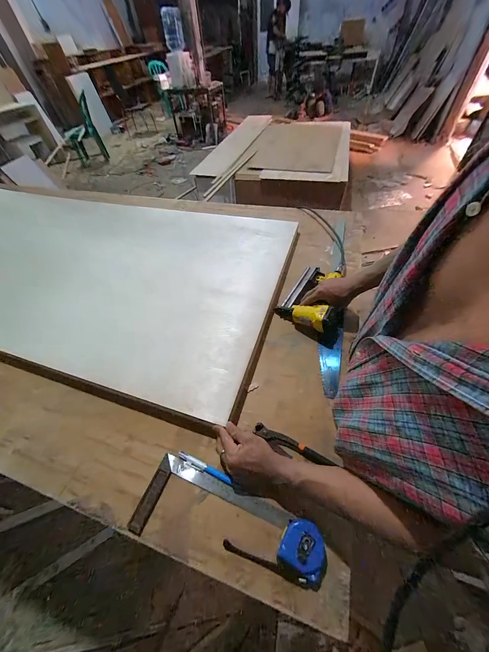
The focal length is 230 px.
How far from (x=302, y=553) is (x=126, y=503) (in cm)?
32.3

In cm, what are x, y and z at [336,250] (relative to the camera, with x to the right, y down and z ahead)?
(33.2, -27.4, 84.9)

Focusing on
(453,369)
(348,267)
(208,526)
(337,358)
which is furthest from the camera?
(348,267)

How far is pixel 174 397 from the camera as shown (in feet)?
1.75

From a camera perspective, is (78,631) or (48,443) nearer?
(48,443)

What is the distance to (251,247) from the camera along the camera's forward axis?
87.3 cm

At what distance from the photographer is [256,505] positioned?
43.6 cm

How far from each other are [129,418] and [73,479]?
141mm

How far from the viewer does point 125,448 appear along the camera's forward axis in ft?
1.64

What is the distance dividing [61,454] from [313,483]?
20.59 inches

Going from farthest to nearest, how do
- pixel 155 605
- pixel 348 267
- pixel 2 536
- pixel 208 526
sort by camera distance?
1. pixel 2 536
2. pixel 155 605
3. pixel 348 267
4. pixel 208 526

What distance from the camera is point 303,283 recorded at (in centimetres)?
74.4

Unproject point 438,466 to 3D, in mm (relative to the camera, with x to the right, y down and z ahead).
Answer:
(176, 127, 212)

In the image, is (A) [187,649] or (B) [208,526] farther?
(A) [187,649]

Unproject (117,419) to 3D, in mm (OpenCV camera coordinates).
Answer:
(-295, 217, 547)

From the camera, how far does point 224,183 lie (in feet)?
8.20

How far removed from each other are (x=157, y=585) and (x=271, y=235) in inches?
58.90

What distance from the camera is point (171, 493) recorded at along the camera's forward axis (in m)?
0.45

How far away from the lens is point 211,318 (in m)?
0.67

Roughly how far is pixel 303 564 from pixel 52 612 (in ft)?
3.99

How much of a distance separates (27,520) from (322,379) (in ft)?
4.90

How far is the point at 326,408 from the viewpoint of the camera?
526 millimetres

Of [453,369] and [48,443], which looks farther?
[48,443]
